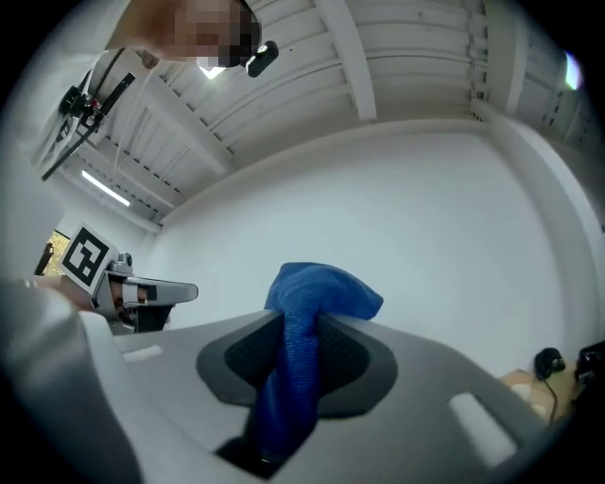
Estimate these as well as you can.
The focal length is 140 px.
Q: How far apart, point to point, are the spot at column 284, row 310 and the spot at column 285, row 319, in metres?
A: 0.007 m
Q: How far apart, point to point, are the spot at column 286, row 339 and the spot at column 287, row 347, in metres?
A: 0.006 m
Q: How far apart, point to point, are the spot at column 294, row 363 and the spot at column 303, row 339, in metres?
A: 0.020 m
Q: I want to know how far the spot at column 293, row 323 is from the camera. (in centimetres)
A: 9.7 cm
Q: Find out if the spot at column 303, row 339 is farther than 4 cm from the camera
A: yes
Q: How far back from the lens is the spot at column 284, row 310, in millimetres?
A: 102 mm
